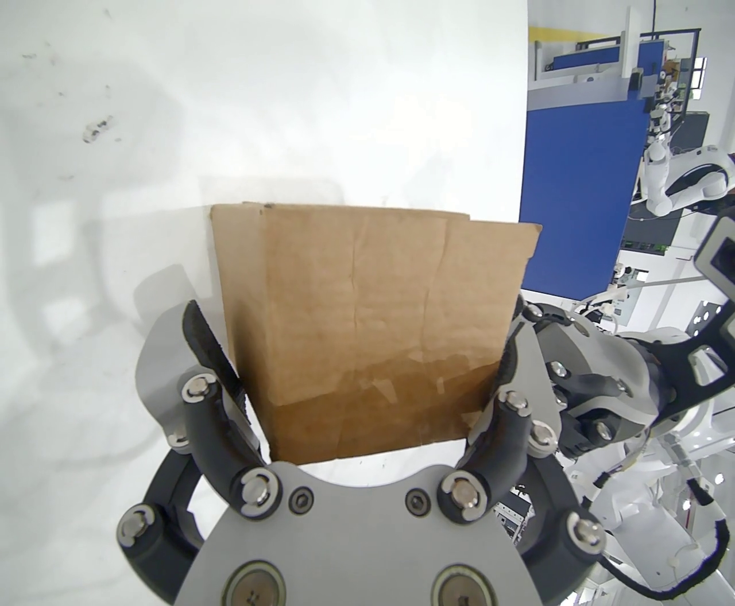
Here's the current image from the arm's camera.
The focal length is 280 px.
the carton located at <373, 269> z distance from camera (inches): 3
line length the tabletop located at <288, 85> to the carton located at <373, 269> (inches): 5
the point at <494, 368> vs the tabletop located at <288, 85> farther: tabletop located at <288, 85>
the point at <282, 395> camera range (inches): 3
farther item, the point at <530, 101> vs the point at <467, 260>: point at <530, 101>
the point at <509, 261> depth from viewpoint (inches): 3
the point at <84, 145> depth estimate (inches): 3
